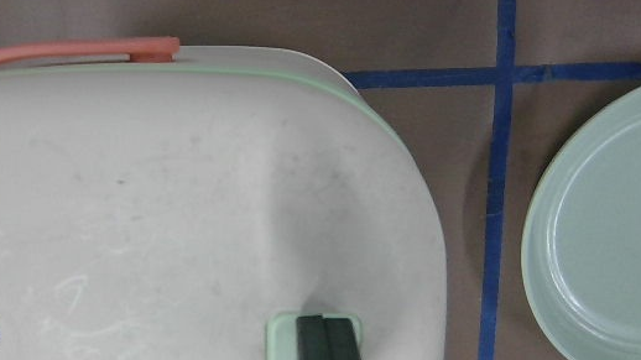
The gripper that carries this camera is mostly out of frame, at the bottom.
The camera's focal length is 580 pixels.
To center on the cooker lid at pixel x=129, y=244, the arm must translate left.
